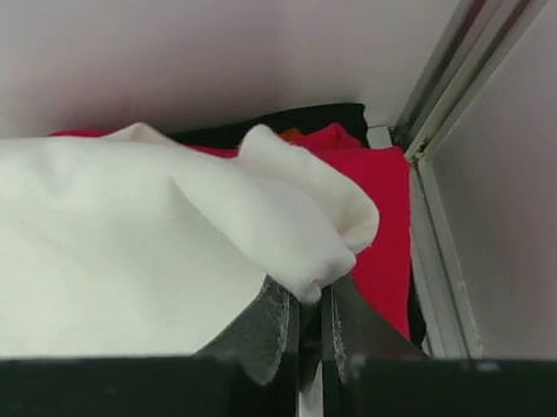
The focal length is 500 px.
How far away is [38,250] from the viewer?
0.675 ft

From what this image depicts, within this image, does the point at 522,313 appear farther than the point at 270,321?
Yes

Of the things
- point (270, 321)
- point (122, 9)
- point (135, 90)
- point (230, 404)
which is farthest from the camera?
point (135, 90)

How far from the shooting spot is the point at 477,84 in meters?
0.31

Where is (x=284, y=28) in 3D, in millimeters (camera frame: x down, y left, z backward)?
(-98, -4, -269)

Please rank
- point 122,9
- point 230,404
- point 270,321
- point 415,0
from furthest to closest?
point 415,0, point 122,9, point 270,321, point 230,404

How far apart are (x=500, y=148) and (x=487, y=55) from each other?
0.06 m

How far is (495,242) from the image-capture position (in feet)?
1.10

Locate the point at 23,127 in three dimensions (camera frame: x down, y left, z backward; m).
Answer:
(-0.051, 0.160, -0.323)

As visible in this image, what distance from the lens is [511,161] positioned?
11.66 inches

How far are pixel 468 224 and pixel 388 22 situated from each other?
0.17 metres

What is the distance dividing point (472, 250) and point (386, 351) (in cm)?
32.6

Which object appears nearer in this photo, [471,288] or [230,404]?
[230,404]

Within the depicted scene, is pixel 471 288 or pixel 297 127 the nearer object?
pixel 297 127

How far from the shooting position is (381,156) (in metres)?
0.29

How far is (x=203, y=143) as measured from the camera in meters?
0.36

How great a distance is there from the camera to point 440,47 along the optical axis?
308 millimetres

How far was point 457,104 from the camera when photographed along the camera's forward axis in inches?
13.44

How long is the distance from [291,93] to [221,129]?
0.192 ft

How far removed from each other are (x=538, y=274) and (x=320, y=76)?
0.19 m

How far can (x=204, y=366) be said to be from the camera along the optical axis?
0.04m

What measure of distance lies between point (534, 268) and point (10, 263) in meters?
0.28

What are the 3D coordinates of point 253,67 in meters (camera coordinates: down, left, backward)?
(-0.086, 0.015, -0.302)
